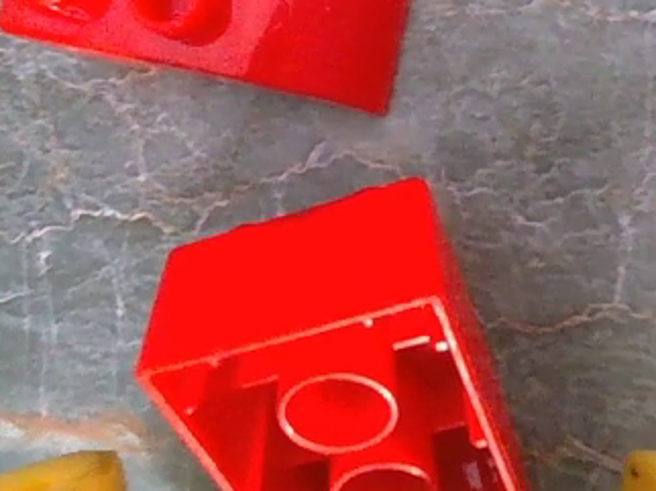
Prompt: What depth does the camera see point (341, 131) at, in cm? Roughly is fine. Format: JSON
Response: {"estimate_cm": 11}

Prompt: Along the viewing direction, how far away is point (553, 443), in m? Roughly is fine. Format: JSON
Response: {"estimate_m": 0.11}

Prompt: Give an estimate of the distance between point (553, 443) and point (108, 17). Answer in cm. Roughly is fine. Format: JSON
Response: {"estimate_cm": 8}

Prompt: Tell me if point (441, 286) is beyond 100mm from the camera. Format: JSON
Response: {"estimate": false}

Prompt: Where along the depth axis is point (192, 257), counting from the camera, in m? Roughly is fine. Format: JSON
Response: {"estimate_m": 0.09}

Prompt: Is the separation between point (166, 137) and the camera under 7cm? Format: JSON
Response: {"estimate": false}

